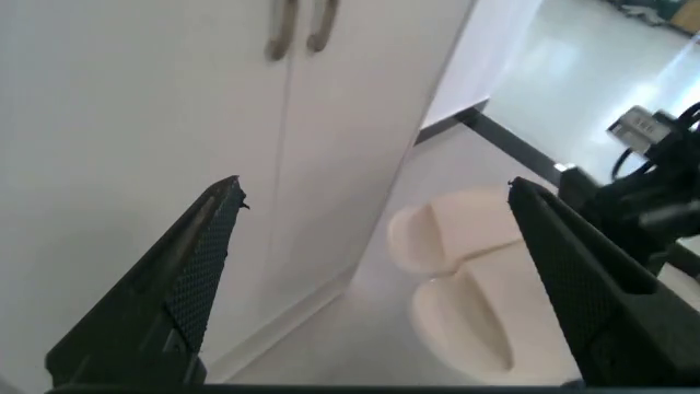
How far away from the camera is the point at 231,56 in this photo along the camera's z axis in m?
0.279

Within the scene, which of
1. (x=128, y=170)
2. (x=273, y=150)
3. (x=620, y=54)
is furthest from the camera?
(x=620, y=54)

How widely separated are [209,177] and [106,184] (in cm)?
9.2

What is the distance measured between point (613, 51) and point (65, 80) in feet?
13.973

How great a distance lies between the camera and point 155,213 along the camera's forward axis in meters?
0.310

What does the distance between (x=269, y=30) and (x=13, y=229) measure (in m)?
0.228

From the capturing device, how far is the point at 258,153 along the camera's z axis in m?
0.373

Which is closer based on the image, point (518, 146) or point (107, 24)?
point (107, 24)

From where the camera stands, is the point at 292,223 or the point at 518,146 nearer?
the point at 292,223

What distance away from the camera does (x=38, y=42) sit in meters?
0.183

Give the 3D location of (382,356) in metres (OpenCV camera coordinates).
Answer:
(0.083, 0.396, 0.917)

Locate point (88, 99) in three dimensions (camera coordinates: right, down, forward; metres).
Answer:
(-0.162, -0.064, 0.215)

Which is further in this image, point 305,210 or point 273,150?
point 305,210

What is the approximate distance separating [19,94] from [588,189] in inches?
15.70

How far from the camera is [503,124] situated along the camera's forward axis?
2001 millimetres

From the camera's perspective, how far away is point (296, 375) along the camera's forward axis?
0.839 meters

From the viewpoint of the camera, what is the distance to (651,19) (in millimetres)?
3957

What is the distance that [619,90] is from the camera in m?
2.775

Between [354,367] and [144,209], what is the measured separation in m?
0.733

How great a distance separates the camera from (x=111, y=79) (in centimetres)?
21.9

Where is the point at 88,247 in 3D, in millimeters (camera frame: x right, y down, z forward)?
(-205, 35, 274)

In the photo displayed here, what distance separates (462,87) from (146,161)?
59.01 inches

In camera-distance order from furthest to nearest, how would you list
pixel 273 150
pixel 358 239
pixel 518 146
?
pixel 518 146 → pixel 358 239 → pixel 273 150
